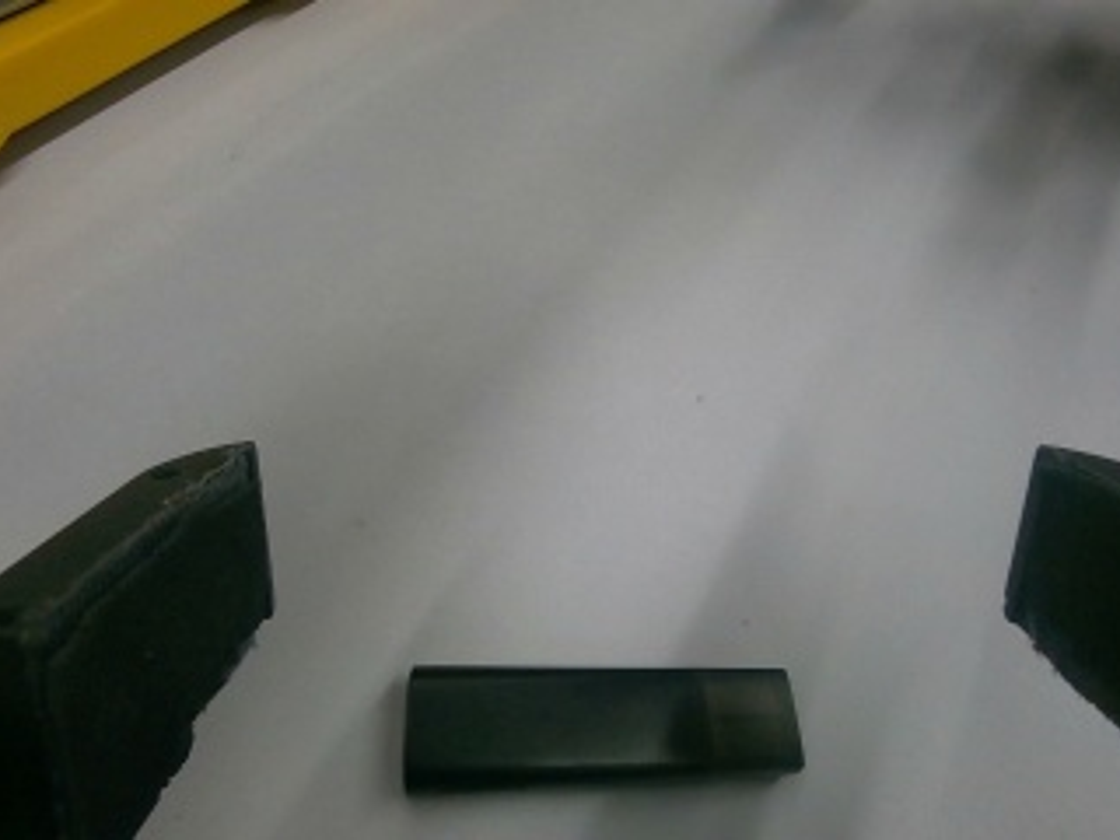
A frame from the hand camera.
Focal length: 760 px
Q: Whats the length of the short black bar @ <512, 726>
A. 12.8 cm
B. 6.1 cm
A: B
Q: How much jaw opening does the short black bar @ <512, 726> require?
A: 1.6 cm
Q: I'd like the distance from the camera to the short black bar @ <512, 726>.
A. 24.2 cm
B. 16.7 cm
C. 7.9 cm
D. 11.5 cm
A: D
